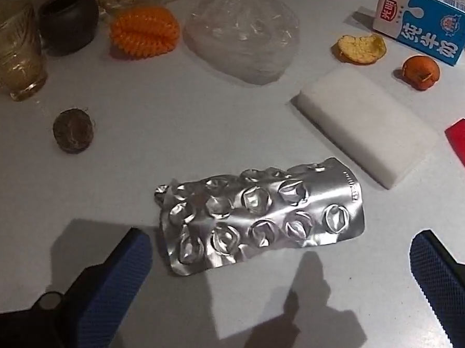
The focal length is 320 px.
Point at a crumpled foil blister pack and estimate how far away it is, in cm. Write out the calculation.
Position in the image: (260, 214)
Opposite edges: (161, 231), (362, 195)
Apparent span = √((362 - 161)² + (231 - 195)²) = 204 px
Physical span ≈ 12.1 cm
Depth = focal length · physical span / apparent span = 320 · 12.1 / 204 = 19.0 cm
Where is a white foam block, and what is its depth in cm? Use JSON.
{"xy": [366, 130], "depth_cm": 21.8}
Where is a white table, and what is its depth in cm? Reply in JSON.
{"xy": [27, 205], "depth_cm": 18.0}
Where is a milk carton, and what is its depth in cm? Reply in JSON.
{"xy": [430, 25], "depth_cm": 29.6}
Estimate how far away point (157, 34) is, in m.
0.276
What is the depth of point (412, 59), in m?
0.272
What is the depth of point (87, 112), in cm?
23.9
